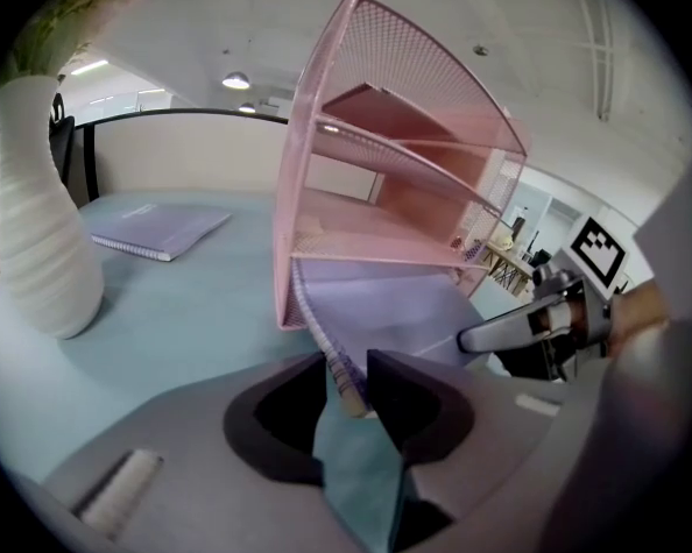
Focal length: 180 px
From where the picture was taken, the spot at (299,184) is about 98mm away.
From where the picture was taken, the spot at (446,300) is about 186mm away.
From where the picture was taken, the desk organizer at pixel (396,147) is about 84mm away.
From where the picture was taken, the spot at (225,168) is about 430mm away.
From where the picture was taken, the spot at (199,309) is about 137mm away.
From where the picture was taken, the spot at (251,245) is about 251mm away.
